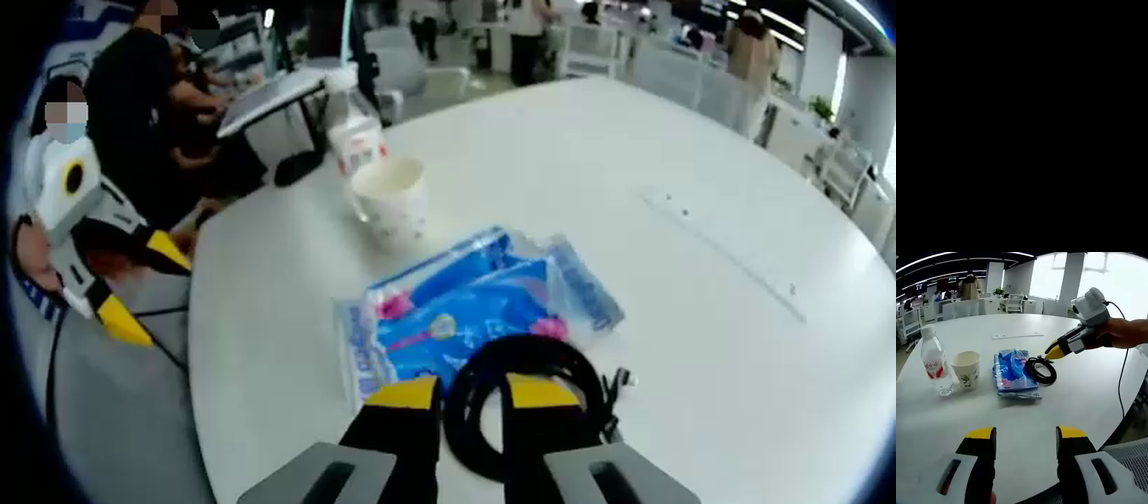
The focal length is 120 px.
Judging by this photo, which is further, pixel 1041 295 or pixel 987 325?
pixel 1041 295

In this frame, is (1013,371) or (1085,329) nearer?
(1085,329)

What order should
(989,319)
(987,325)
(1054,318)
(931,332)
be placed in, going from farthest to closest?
(1054,318), (989,319), (987,325), (931,332)

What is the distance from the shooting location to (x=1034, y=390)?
0.298 m

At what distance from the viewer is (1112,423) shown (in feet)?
0.771

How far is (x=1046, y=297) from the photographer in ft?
10.717

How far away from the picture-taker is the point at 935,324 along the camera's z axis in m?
0.759

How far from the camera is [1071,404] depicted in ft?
0.934

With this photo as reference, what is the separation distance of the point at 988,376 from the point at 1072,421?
254mm

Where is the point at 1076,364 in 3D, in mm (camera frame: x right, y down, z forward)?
(218, -54, 437)

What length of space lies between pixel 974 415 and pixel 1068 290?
348.9cm

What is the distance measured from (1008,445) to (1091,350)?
63.0cm

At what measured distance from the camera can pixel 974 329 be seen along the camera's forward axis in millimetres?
637

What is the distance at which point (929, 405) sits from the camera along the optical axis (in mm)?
226

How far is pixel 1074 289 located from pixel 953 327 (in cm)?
304.1

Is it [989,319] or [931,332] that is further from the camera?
[989,319]

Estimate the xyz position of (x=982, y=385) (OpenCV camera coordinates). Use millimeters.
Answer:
(-104, 21, 302)

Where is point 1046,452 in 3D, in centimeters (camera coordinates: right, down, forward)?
(4.4, 14.0, 18.7)

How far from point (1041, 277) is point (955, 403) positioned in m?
4.676

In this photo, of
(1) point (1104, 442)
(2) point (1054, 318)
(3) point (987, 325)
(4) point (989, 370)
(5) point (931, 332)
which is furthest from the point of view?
(2) point (1054, 318)

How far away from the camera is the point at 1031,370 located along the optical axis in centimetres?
33.7

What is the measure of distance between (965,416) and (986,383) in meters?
0.109

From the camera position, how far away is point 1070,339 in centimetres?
23.9
